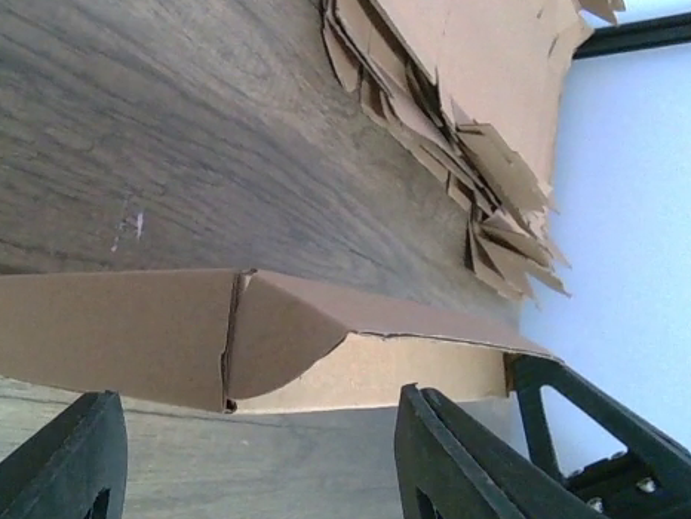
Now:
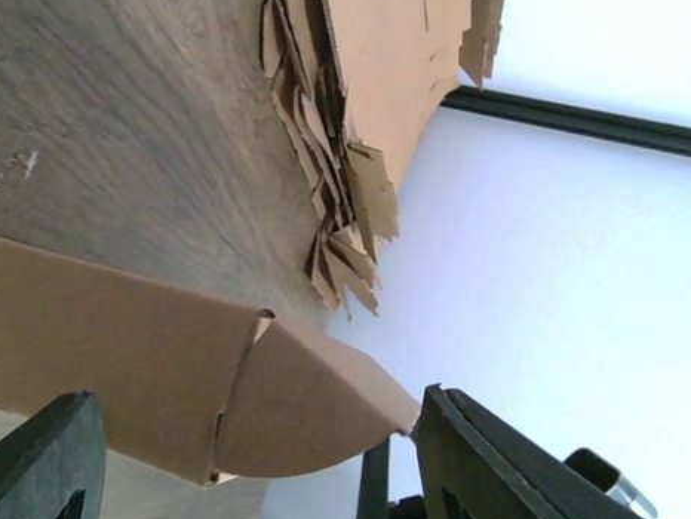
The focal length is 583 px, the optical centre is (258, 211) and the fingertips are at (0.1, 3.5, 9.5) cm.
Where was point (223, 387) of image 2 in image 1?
[222, 334]
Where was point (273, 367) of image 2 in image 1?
[257, 309]
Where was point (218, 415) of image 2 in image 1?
[221, 355]
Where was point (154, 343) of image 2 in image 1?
[172, 314]
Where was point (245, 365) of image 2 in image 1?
[237, 313]
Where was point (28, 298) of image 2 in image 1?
[97, 307]
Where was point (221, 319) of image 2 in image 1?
[214, 283]
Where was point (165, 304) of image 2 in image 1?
[177, 283]
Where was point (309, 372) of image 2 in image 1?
[282, 306]
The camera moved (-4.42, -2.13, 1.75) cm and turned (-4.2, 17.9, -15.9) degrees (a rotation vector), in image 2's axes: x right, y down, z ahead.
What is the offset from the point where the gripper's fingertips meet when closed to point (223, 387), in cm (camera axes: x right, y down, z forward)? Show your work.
In image 1: (222, 334)
Lens distortion: small
With the camera's turn undone = (222, 334) rotated by (4.2, -17.9, 15.9) degrees = (3, 256)
Shift in x = 3 - 223 = -220 px
Pixels from centre = 3 - 258 = -255 px
Depth = (focal length * move right - pixels from centre * move ahead) / shift = (583 * (-4.42) - (-255) * 1.75) / (-220) = (-2576.86 - (-446.25)) / (-220) = -2130.61 / (-220) = 9.7 cm
Right of the camera = (x - centre x) * depth / focal length = (223 - 258) * 9.7 / 583 = -0.6 cm
Down from the camera = (y - centre y) * depth / focal length = (387 - 211) * 9.7 / 583 = 2.9 cm
Offset = (right, down, depth) - fingertips = (-0.6, 2.9, 9.7) - (0.1, 3.5, 9.5) = (-0.7, -0.6, 0.2) cm
Between the fingers? yes
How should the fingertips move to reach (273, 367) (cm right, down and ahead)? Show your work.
In image 1: (257, 309)
Lens distortion: small
With the camera's turn undone = (257, 309) rotated by (4.2, -17.9, 15.9) degrees = (49, 240)
Shift in x = 49 - 273 = -224 px
Pixels from centre = 49 - 258 = -209 px
Depth = (focal length * move right - pixels from centre * move ahead) / shift = (583 * (-4.42) - (-209) * 1.75) / (-224) = (-2576.86 - (-365.75)) / (-224) = -2211.11 / (-224) = 9.9 cm
Right of the camera = (x - centre x) * depth / focal length = (273 - 258) * 9.9 / 583 = 0.3 cm
Down from the camera = (y - centre y) * depth / focal length = (367 - 211) * 9.9 / 583 = 2.6 cm
Offset = (right, down, depth) - fingertips = (0.3, 2.6, 9.9) - (0.1, 3.5, 9.5) = (0.2, -0.9, 0.4) cm
Between the fingers? maybe
